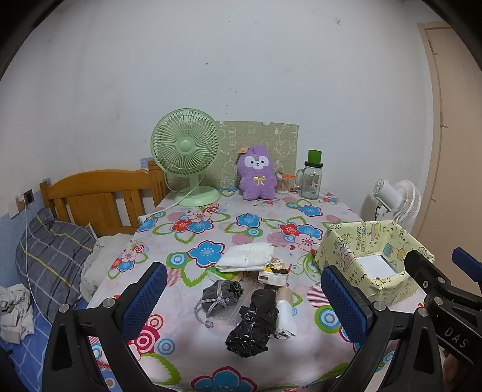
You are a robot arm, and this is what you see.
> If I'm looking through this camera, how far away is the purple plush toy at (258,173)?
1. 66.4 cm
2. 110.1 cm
1.
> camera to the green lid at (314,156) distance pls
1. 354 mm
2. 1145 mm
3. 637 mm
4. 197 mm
3.
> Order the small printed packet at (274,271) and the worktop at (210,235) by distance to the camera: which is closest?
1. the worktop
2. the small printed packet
2.
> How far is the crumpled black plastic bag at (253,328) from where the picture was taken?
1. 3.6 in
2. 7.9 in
2.
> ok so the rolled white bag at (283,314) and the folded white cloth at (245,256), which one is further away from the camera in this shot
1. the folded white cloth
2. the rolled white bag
1.
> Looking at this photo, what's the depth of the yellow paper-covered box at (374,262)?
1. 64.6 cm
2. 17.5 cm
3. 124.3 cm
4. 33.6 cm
4.
